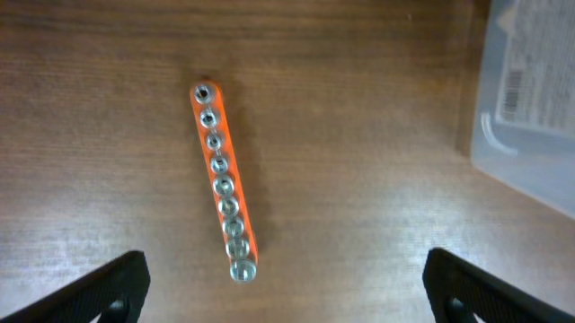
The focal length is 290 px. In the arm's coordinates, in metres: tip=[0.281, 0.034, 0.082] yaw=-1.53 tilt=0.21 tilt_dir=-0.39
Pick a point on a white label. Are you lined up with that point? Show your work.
White label: pixel (535, 106)
Spot straight below the gripper: (274, 176)
Offset right in the image ≈ 0.123 m
Offset up in the image ≈ 0.048 m
Image right, in the arm's axes = (cos(yaw), sin(yaw)) = (cos(-1.53), sin(-1.53)) = (0.041, -0.999)
Image up, in the arm's axes = (-sin(yaw), cos(yaw)) = (0.999, 0.041)
Move = offset right × image right + offset up × image up = 0.123 × (0.041, -0.999) + 0.048 × (0.999, 0.041) = (0.053, -0.121) m
Goal = tip + move = (0.281, 0.034) + (0.053, -0.121) = (0.334, -0.087) m
Distance to move = √(0.053² + (-0.121)²) = 0.132 m
Lined up (within 0.02 m)? 0.132 ≥ 0.02, so no
